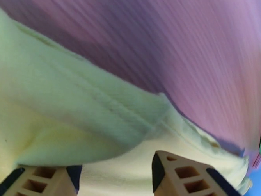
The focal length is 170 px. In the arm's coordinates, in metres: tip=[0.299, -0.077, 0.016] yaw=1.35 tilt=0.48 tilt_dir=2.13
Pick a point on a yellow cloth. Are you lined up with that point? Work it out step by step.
Yellow cloth: at (68, 114)
Where the gripper would land: (117, 153)
Error right in the picture: about -0.027 m
Error up in the picture: about 0.030 m
Picture right, in the arm's axes = (cos(yaw), sin(yaw)) = (cos(1.35), sin(1.35)) = (0.219, 0.976)
Picture up, in the arm's axes = (-sin(yaw), cos(yaw)) = (-0.976, 0.219)
Move = error right * picture right + error up * picture up = -0.027 * (0.219, 0.976) + 0.030 * (-0.976, 0.219) = (-0.035, -0.020) m
Goal = tip + move = (0.299, -0.077) + (-0.035, -0.020) = (0.264, -0.097) m
Distance to move = sqrt((-0.035)^2 + (-0.020)^2) = 0.040 m
Lined up (within 0.02 m)? 0.040 >= 0.02, so no
